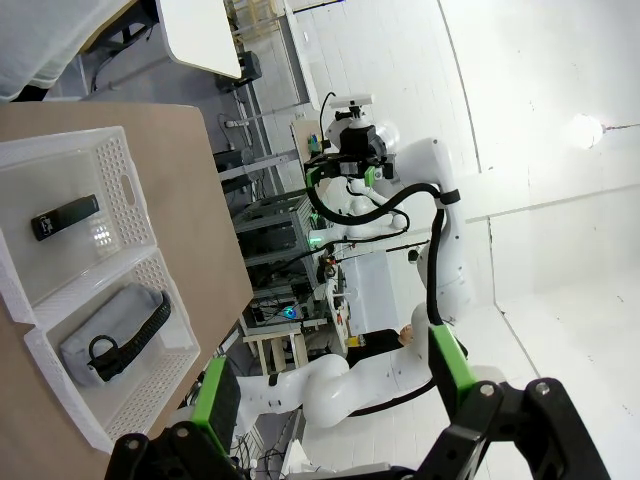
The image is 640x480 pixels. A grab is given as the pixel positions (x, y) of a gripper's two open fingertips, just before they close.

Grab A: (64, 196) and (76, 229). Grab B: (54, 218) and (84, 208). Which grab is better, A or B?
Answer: A

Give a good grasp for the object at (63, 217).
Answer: [[56, 200], [69, 232]]

